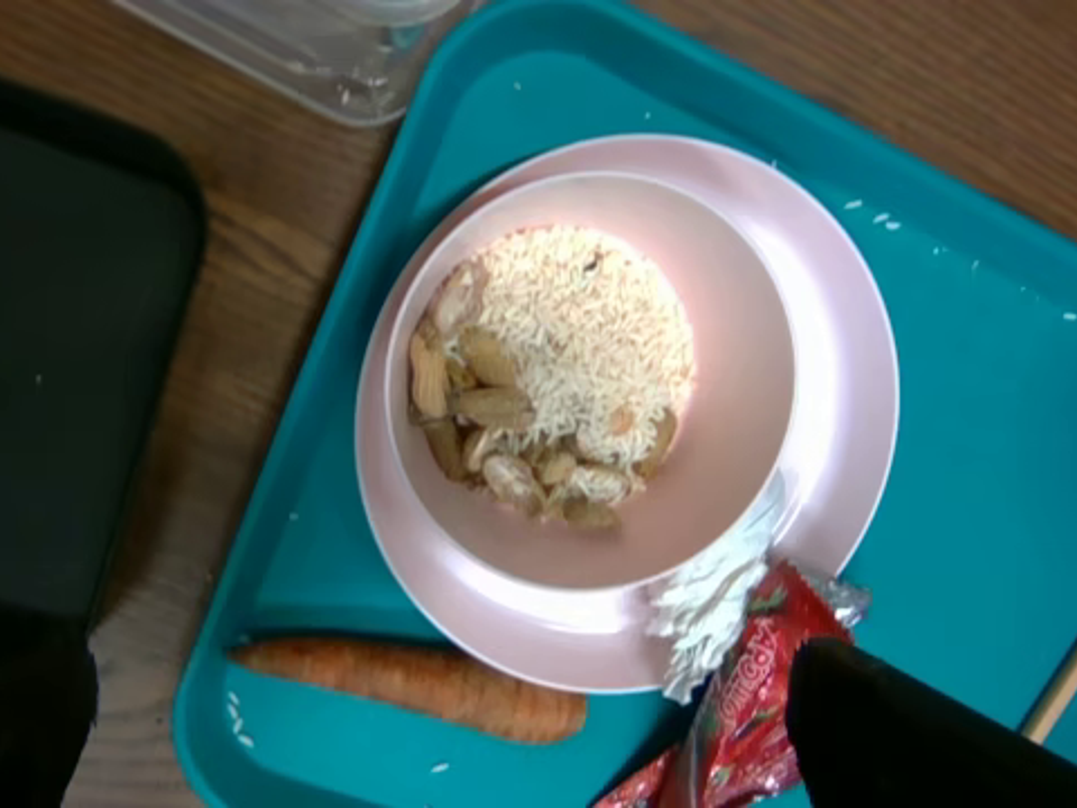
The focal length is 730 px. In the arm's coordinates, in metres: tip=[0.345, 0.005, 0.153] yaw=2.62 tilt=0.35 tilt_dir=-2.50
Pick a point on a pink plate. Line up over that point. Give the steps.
Pink plate: at (523, 629)
Going straight down, the gripper lands at: (379, 454)
Offset right in the image ≈ 0.052 m
Offset up in the image ≈ -0.066 m
Image right, in the arm's axes = (cos(yaw), sin(yaw)) = (cos(2.62), sin(2.62)) = (-0.867, 0.498)
Image up, in the arm's axes = (-sin(yaw), cos(yaw)) = (-0.498, -0.867)
Move = offset right × image right + offset up × image up = 0.052 × (-0.867, 0.498) + (-0.066) × (-0.498, -0.867) = (-0.012, 0.083) m
Target = tip + move = (0.345, 0.005) + (-0.012, 0.083) = (0.333, 0.088) m
Length of the move = √((-0.012)² + 0.083²) = 0.084 m
Already lined up (within 0.02 m)? 0.084 ≥ 0.02, so no
